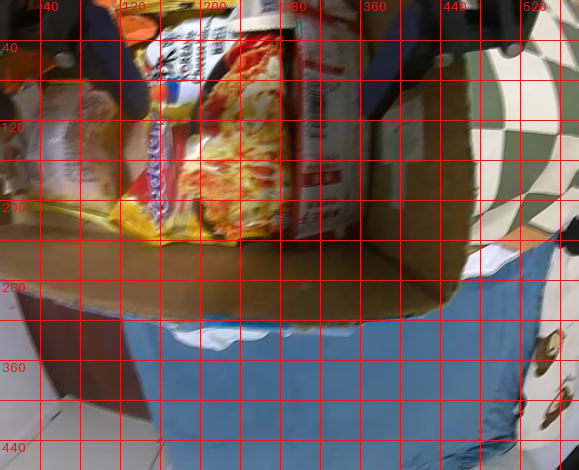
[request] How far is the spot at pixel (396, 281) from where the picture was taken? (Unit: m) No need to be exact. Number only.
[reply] 0.10
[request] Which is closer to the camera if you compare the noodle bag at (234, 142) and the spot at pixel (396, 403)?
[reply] noodle bag at (234, 142)
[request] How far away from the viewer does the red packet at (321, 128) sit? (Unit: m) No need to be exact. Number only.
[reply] 0.12
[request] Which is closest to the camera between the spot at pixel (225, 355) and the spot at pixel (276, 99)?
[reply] spot at pixel (276, 99)
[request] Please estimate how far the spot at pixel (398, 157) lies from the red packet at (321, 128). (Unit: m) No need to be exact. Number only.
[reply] 0.04
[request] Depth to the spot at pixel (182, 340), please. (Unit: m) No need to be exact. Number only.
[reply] 0.55
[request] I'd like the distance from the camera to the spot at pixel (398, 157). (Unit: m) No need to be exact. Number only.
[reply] 0.12
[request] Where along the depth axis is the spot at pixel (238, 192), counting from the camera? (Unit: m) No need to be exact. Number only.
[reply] 0.12
